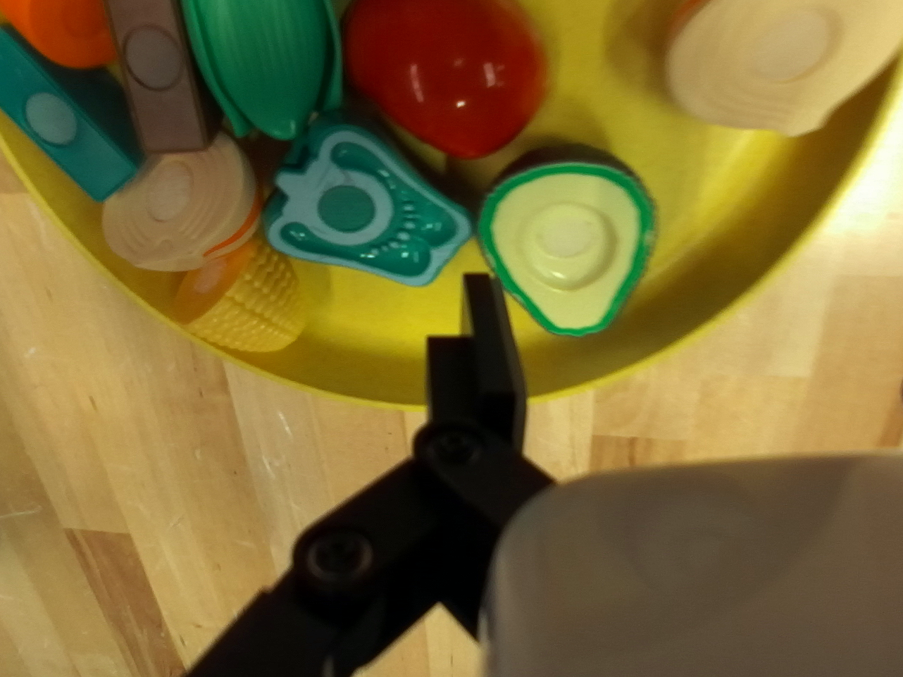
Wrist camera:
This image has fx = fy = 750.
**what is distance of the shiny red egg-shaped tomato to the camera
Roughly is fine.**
roughly 189 millimetres

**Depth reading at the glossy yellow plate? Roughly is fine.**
roughly 222 millimetres

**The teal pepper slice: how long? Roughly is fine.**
roughly 58 millimetres

